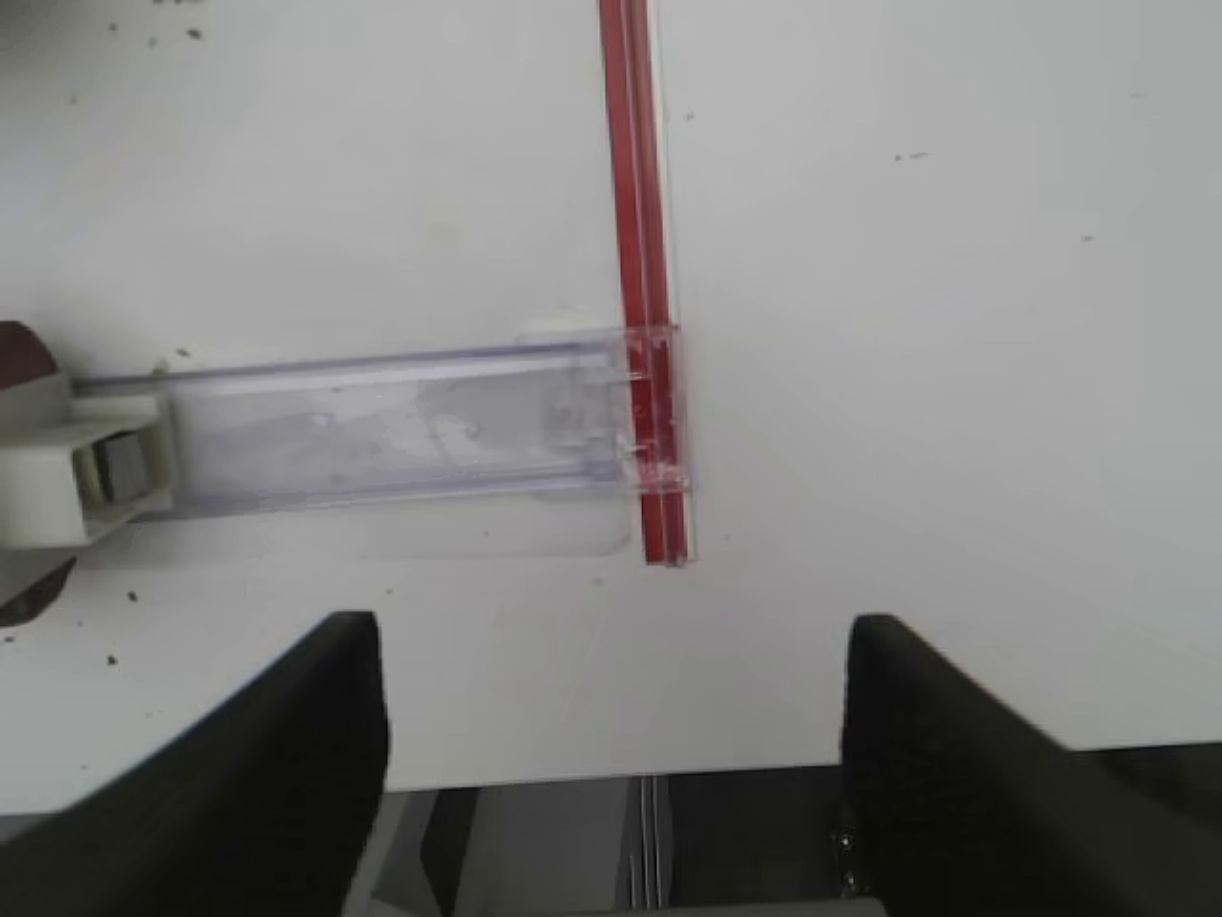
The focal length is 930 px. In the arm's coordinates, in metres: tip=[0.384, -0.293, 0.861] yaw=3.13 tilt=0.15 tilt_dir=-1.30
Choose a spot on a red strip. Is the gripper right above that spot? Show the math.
Red strip: pixel (642, 266)
Where the gripper would land: (630, 472)
Gap right in the picture ≈ 0.001 m
Gap up in the picture ≈ 0.048 m
Picture right, in the arm's axes = (cos(yaw), sin(yaw)) = (cos(3.13), sin(3.13)) = (-1.000, 0.012)
Picture up, in the arm's axes = (-sin(yaw), cos(yaw)) = (-0.012, -1.000)
Move = gap right × picture right + gap up × picture up = 0.001 × (-1.000, 0.012) + 0.048 × (-0.012, -1.000) = (-0.002, -0.048) m
Target = tip + move = (0.384, -0.293) + (-0.002, -0.048) = (0.382, -0.341) m
Distance to move = √((-0.002)² + (-0.048)²) = 0.048 m
Lined up (within 0.02 m)? 0.048 ≥ 0.02, so no
